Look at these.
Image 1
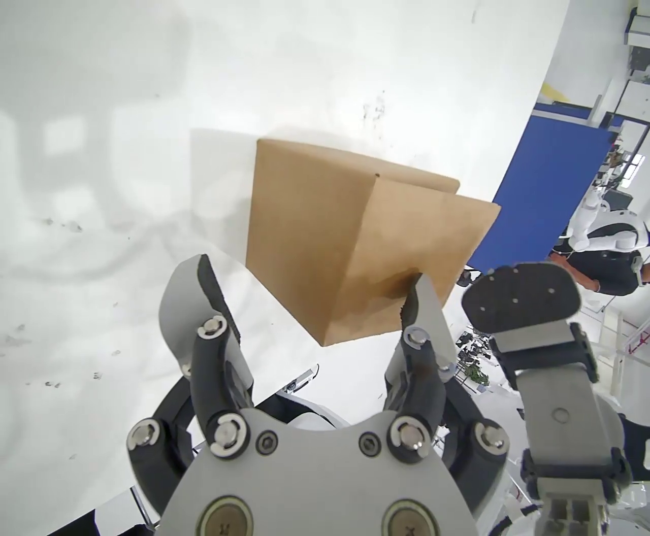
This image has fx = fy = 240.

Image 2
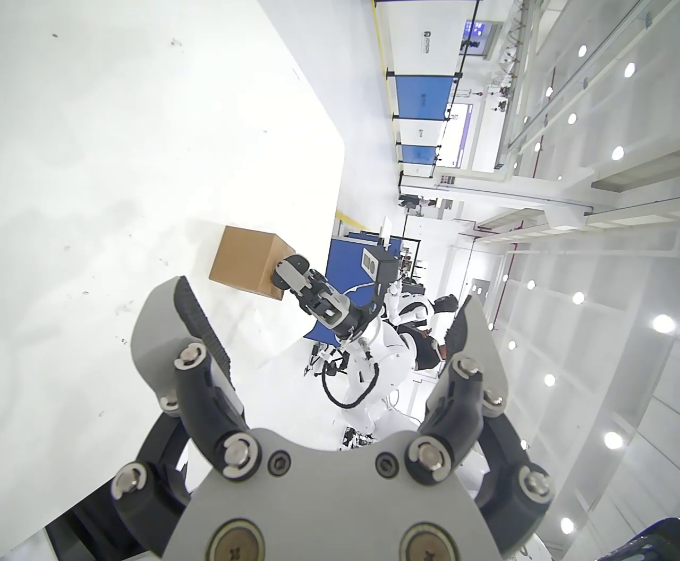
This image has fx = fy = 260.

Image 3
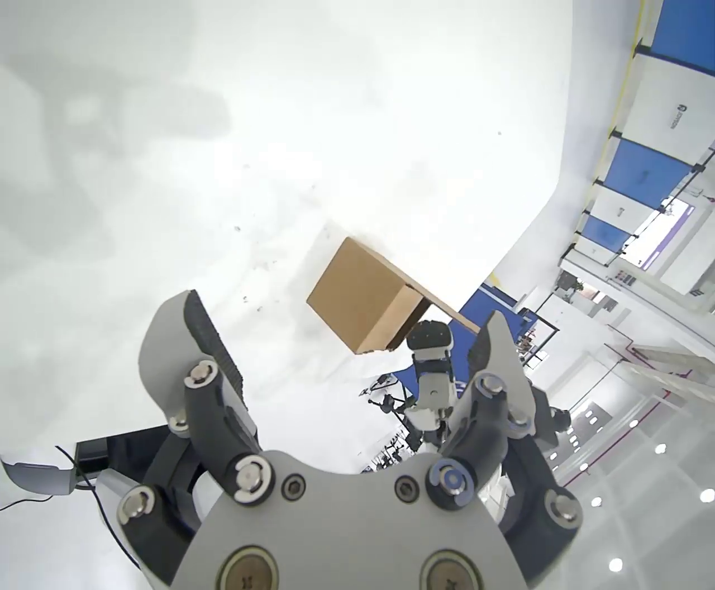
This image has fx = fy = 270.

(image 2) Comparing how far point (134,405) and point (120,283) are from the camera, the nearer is point (120,283).
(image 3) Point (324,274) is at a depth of 0.27 m.
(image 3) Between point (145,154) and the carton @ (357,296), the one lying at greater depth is the carton @ (357,296).
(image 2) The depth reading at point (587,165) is 4.56 m.
